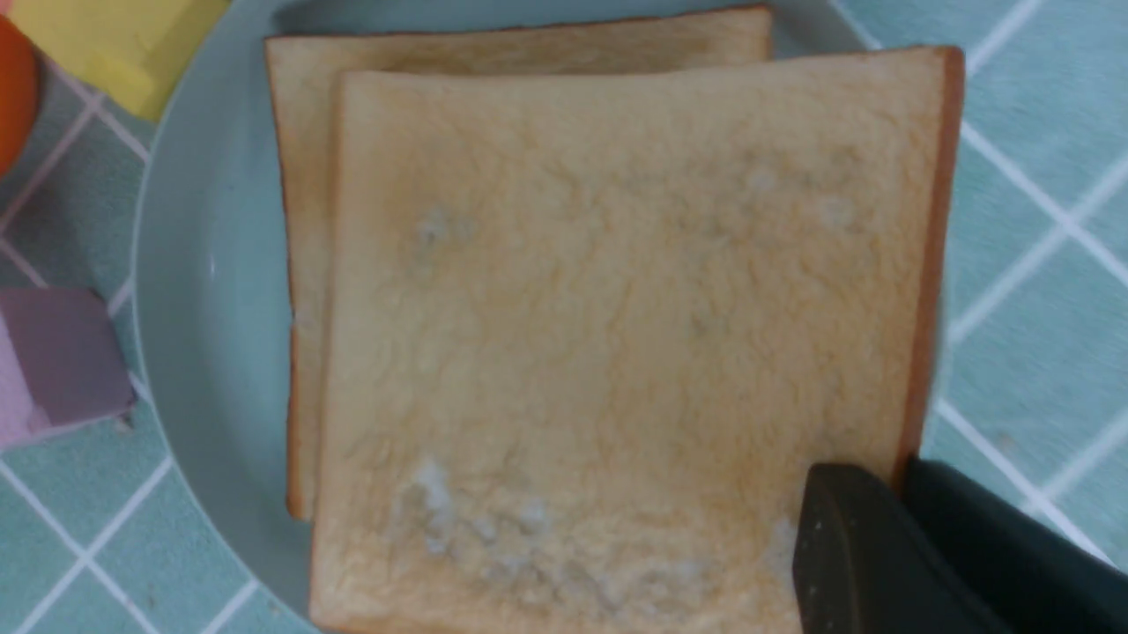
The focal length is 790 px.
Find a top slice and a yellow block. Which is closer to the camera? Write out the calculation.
Top slice: at (618, 335), depth ≈ 12.7 cm
Yellow block: at (115, 44), depth ≈ 18.4 cm
Depths: 12.7 < 18.4
Answer: top slice
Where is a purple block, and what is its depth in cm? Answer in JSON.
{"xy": [52, 361], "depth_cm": 19.8}
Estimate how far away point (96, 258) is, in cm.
22.4
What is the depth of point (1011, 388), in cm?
18.4
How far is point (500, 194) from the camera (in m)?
0.131
